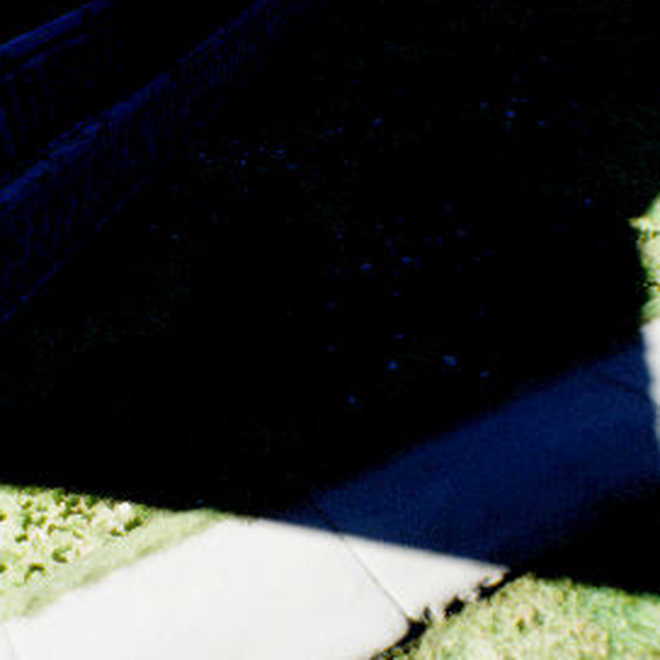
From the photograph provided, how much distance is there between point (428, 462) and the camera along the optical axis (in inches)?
187

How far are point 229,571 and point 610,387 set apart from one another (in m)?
2.79

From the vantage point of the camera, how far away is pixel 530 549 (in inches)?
163

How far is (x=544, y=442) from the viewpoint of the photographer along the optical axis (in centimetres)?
484

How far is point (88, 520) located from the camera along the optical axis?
4541mm

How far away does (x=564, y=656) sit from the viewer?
3.60 metres

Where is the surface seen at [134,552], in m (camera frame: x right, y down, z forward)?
(-1.11, 1.26, 4.21)

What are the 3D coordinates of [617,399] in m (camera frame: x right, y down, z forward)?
(1.80, 0.46, 5.16)

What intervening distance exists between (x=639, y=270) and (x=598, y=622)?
3.69 m

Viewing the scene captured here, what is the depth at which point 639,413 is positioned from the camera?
16.5 feet

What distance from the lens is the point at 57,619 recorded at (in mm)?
3841

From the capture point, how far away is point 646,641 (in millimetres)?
3654

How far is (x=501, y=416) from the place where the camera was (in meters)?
5.08

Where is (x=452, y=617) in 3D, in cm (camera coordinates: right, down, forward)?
(58, 141, 380)
